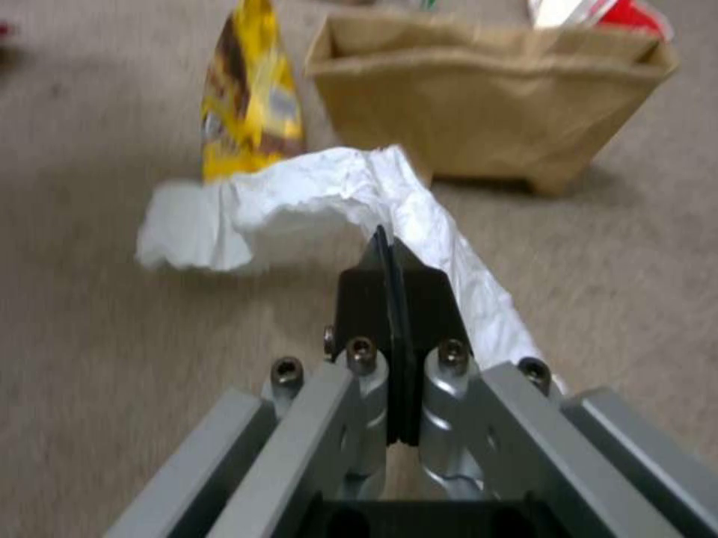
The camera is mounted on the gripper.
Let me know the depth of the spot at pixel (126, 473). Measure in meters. Approximately 0.149 meters
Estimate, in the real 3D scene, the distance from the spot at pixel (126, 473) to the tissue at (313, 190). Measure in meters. Approximately 0.118 meters
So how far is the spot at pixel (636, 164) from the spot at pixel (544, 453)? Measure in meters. Approximately 0.303 meters
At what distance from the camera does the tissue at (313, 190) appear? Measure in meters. Approximately 0.166 meters
